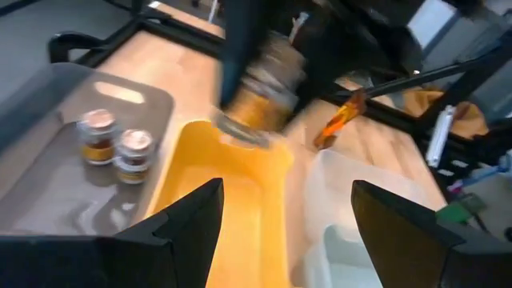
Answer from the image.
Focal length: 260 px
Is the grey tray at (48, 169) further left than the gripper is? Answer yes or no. yes
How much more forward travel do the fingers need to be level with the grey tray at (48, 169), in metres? Looks like 0.163 m.
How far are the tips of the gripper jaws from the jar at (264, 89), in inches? My estimate: 2.3 in.
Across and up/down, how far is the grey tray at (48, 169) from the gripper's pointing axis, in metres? Move 0.245 m to the left and 0.066 m down.
